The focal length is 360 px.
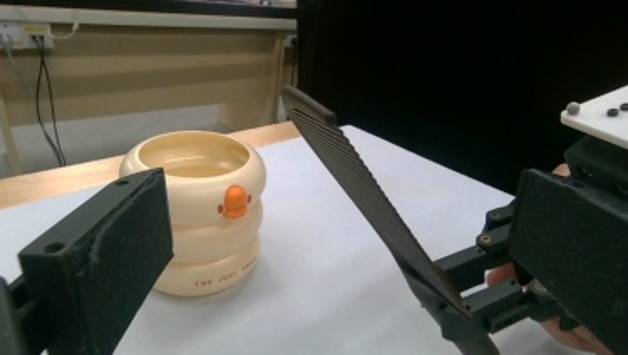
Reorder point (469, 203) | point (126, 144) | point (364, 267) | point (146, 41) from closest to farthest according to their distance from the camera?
point (364, 267)
point (469, 203)
point (146, 41)
point (126, 144)

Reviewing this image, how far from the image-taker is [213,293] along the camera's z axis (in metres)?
0.28

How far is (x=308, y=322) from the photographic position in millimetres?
267

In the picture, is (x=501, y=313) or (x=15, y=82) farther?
(x=15, y=82)

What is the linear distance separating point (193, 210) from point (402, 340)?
0.17 meters

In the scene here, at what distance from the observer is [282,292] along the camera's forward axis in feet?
0.95

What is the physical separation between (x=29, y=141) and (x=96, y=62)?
455 millimetres

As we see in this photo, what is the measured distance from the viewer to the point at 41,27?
118.6 cm

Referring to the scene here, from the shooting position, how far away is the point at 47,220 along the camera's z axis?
0.32 meters

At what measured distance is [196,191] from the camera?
0.23 meters

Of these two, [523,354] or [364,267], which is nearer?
[523,354]

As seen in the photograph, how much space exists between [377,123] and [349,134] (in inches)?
33.84

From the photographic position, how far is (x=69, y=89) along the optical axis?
132.3 centimetres

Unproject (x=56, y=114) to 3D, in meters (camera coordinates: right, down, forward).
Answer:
(-0.974, -0.237, 1.329)

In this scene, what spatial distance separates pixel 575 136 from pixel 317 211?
0.91m

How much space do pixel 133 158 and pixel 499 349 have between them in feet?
0.96

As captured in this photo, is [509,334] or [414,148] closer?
[509,334]

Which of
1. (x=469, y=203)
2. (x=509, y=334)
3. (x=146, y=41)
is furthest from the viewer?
(x=146, y=41)

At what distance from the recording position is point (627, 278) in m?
0.07

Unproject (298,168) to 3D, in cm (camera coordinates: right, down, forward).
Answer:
(-2.0, -1.2, 48.2)

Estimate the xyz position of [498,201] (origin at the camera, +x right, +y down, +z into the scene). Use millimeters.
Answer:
(232, 31, 466)

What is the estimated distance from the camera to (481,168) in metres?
1.19

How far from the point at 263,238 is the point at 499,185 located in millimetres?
1029
